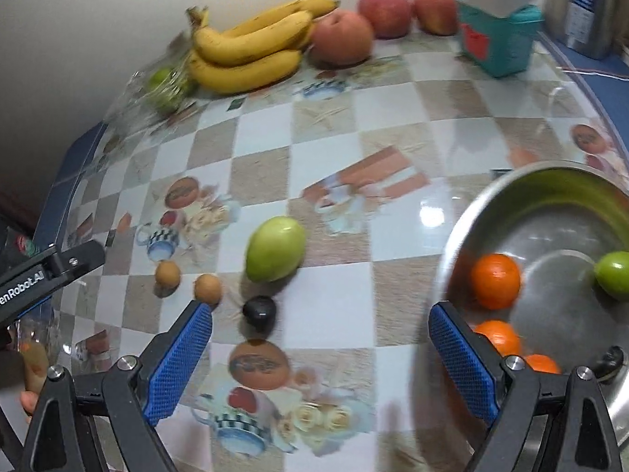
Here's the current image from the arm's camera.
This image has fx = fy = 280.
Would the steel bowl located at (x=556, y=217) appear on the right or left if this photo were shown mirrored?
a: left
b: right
a
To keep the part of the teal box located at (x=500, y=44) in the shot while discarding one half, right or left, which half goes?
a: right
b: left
b
